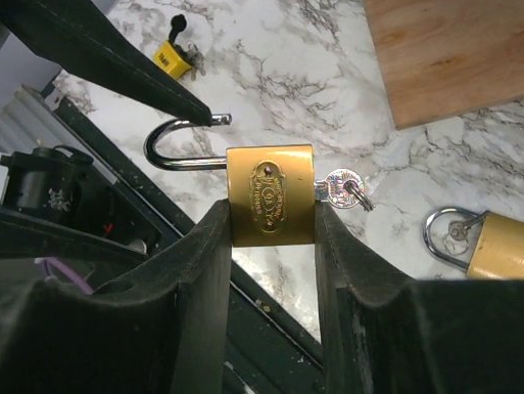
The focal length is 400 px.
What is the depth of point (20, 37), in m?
0.14
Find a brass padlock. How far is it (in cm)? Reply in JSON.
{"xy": [275, 190], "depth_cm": 14.1}
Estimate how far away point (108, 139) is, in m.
0.57
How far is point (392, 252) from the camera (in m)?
0.41
